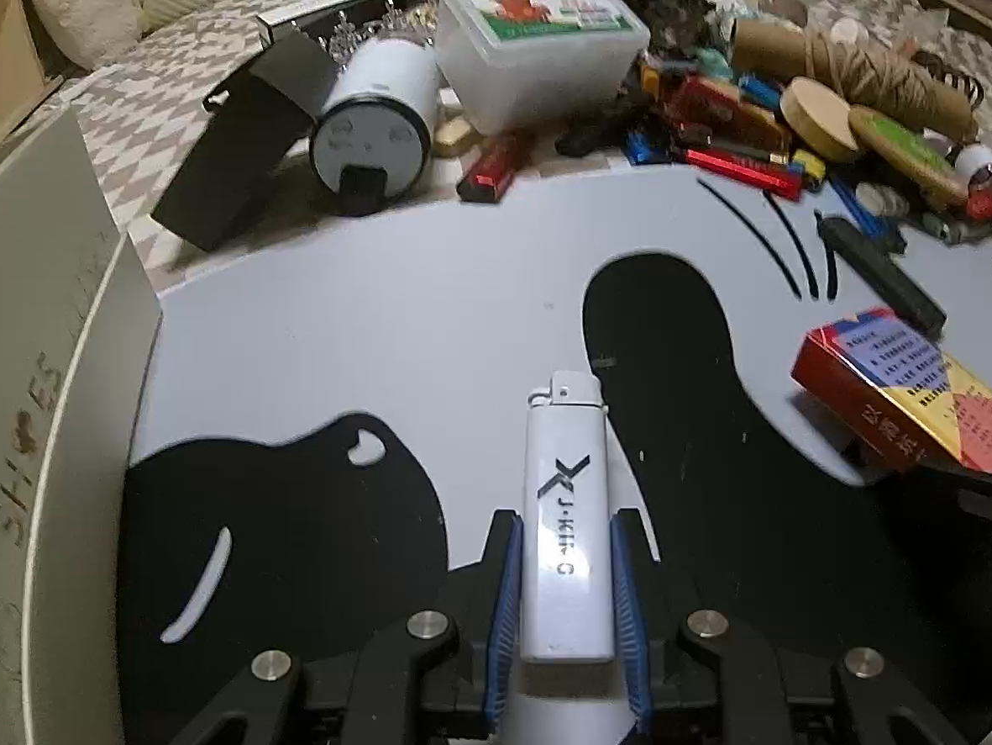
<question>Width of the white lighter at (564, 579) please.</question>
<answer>20 mm</answer>
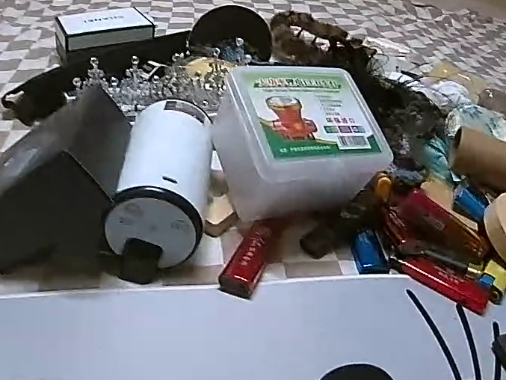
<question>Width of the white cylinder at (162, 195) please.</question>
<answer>55 mm</answer>
